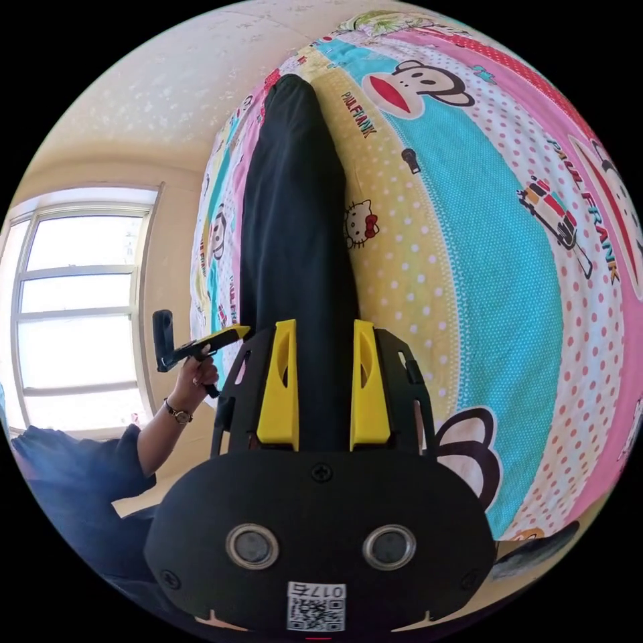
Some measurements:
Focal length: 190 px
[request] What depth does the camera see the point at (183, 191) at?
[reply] 1031 mm
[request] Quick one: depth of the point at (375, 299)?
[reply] 176 mm
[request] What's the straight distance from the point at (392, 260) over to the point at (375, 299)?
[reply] 40 mm
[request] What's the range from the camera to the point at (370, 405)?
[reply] 70 mm
